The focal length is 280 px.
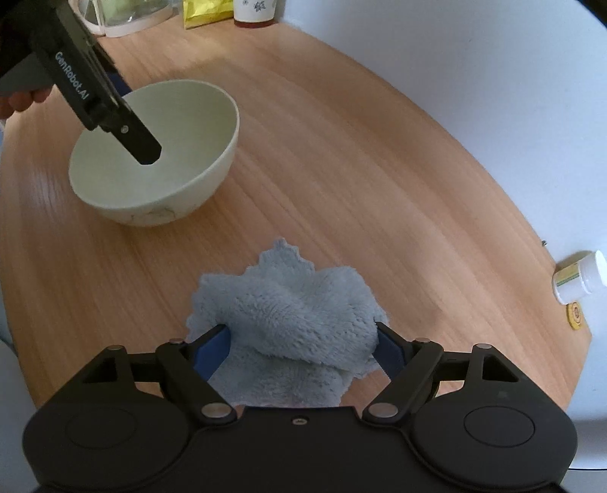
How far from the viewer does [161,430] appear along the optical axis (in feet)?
0.152

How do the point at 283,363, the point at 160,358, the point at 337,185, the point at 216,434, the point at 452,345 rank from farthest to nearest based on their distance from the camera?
the point at 337,185 > the point at 452,345 > the point at 283,363 > the point at 160,358 > the point at 216,434

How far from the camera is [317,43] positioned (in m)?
0.323

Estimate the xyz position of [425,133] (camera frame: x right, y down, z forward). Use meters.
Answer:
(0.136, -0.149, 0.278)

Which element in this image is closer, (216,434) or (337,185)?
(216,434)

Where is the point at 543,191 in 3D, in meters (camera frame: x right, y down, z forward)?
(0.263, -0.080, 0.223)

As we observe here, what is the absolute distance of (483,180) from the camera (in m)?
0.267

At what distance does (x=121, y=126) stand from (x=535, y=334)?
1.235 ft

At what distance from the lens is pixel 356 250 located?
214 millimetres

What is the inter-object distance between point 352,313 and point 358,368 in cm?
2.5

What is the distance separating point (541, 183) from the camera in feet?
0.726

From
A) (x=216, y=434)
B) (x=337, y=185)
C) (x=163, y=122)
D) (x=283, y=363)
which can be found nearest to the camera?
(x=216, y=434)

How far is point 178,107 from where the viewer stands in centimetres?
16.9

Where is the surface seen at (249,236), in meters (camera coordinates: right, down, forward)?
(-0.042, -0.020, 0.206)

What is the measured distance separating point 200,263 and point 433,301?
180mm

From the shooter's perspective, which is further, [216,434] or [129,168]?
[129,168]

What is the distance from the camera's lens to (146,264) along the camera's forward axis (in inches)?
7.35

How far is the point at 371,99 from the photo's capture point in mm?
284

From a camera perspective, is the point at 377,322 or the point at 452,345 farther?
the point at 452,345

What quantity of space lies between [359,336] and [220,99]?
0.166 m

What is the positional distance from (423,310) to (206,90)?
0.226 meters

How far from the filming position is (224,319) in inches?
4.97

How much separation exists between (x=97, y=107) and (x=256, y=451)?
0.159m
